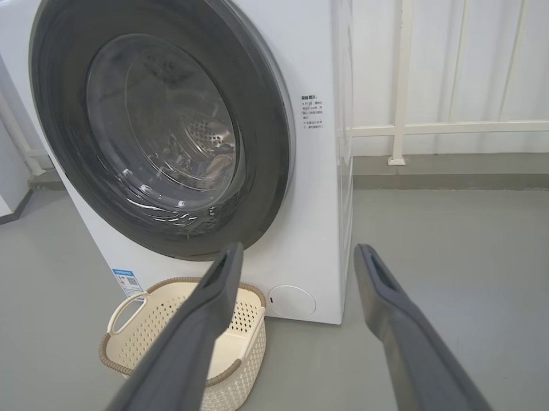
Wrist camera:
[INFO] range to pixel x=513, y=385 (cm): 45
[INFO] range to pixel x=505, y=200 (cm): 101
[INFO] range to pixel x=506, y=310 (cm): 59
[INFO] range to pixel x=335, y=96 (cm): 38
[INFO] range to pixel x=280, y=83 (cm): 38
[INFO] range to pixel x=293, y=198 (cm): 48
